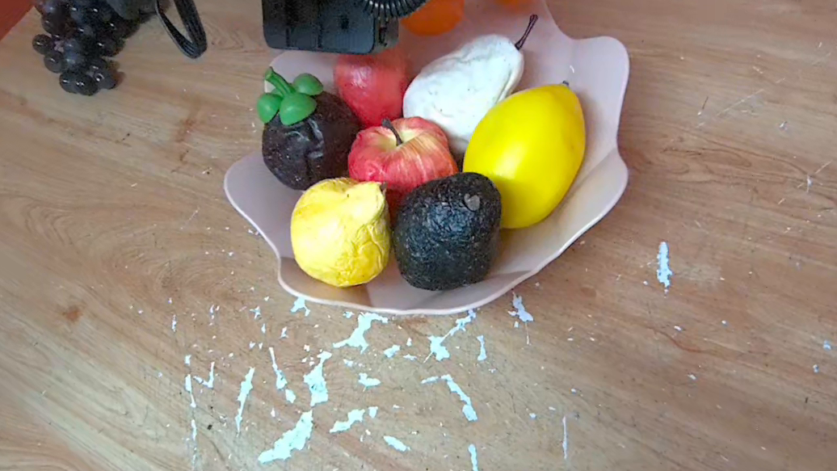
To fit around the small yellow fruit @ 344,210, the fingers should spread 51 millimetres.
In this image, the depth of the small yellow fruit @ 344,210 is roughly 280 millimetres.
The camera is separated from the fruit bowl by 348 millimetres.
